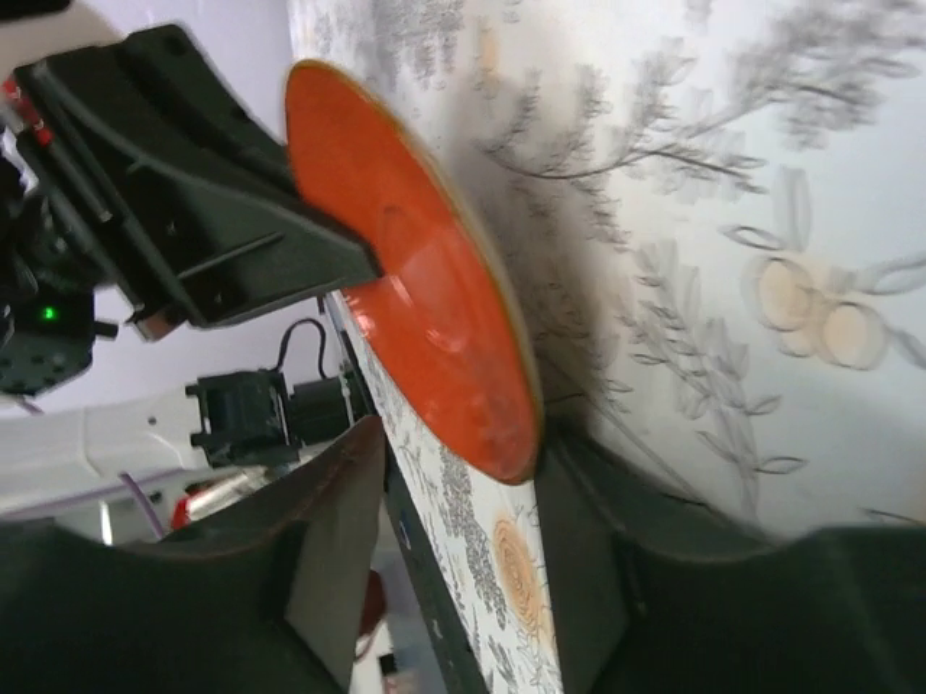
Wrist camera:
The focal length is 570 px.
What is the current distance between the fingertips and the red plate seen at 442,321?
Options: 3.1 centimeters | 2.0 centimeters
3.1 centimeters

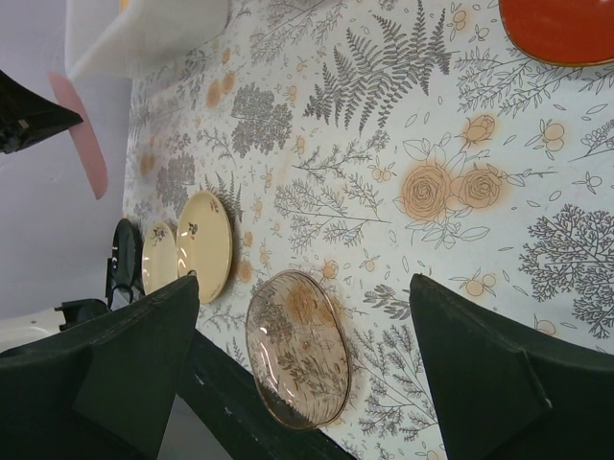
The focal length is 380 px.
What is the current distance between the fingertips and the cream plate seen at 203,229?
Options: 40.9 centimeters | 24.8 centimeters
40.9 centimeters

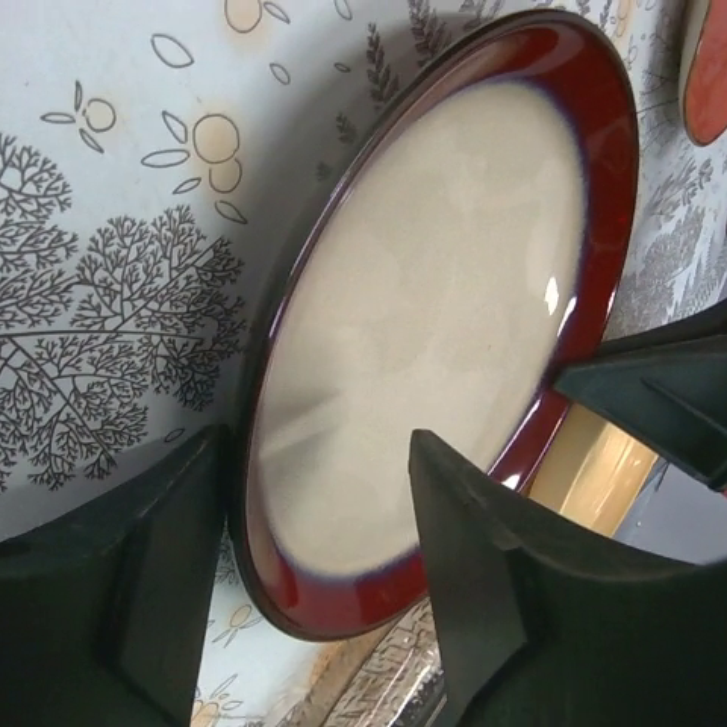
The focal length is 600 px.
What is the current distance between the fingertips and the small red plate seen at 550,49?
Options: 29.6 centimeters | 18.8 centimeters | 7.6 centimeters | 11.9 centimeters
11.9 centimeters

